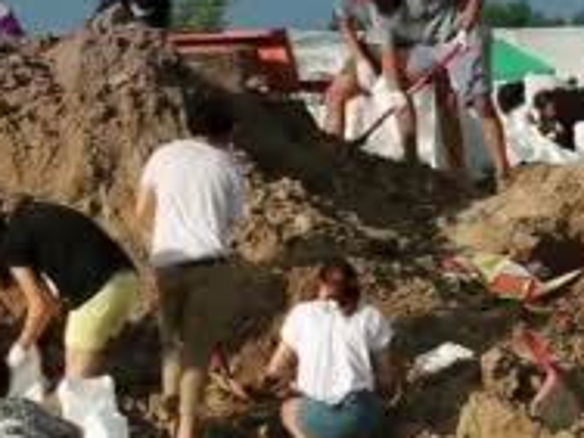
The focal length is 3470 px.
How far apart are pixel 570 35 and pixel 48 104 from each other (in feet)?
110

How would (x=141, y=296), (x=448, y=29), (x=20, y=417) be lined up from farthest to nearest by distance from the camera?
(x=448, y=29), (x=141, y=296), (x=20, y=417)

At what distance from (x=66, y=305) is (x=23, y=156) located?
7.69ft

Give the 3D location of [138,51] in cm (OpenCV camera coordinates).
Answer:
(-76, -83, 1710)

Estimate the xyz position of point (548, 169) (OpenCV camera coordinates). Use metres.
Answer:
(1.37, -0.27, 18.56)

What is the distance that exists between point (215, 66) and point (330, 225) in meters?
2.54

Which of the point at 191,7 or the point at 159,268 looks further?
the point at 191,7

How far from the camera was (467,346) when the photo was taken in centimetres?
1497

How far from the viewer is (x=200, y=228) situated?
14093mm

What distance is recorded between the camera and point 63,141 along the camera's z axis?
16391 mm

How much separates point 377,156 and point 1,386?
17.8 feet

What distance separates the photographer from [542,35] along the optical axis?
165ft

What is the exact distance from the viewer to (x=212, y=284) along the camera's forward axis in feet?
49.1

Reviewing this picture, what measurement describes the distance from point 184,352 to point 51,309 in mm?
584

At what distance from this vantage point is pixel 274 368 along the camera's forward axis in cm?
1383

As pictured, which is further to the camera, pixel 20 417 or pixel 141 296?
pixel 141 296

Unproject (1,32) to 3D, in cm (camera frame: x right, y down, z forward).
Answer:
(-158, -102, 1896)

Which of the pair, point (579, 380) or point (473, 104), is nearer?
point (579, 380)

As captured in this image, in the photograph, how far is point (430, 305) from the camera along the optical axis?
1541 cm

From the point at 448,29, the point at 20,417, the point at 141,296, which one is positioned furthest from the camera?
the point at 448,29

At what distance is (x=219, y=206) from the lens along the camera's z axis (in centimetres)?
1415

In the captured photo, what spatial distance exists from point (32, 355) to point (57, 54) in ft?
11.1

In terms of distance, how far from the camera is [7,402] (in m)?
12.8
